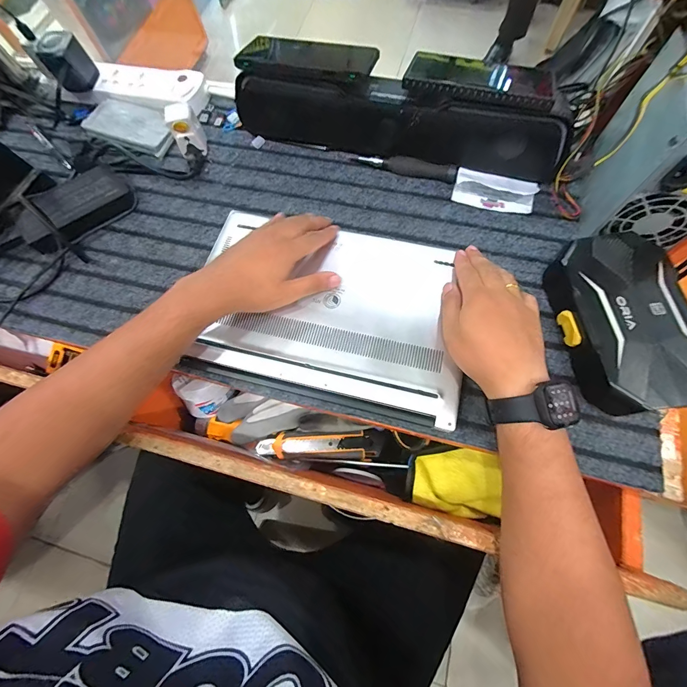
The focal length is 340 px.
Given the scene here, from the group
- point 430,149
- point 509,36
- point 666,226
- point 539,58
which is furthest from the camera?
point 539,58

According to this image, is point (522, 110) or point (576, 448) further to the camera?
point (522, 110)

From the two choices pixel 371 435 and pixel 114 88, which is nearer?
pixel 371 435

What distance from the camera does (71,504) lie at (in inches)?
41.73

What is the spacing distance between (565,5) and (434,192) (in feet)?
6.288

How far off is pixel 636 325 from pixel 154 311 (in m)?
0.453

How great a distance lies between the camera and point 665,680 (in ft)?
1.126

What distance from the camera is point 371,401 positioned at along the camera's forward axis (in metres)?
0.347

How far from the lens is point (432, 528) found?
1.045 ft

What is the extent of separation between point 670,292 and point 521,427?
0.731ft

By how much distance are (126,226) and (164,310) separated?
0.778ft

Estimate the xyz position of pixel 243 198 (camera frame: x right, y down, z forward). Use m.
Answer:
(-0.139, -0.201, 0.465)

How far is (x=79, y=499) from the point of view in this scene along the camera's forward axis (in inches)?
42.33

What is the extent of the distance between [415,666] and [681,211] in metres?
0.616

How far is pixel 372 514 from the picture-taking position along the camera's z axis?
0.326 m

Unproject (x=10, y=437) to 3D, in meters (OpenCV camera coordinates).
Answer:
(-0.265, 0.075, 0.268)

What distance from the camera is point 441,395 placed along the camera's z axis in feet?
1.107

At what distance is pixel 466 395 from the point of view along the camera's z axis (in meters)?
0.354

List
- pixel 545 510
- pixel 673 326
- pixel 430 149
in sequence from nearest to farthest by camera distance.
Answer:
pixel 545 510
pixel 673 326
pixel 430 149

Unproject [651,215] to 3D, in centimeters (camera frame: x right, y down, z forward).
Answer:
(31.5, -13.1, 34.3)

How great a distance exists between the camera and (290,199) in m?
0.462

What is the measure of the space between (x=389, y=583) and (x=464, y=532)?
0.225 meters

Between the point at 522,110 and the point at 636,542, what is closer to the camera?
the point at 636,542
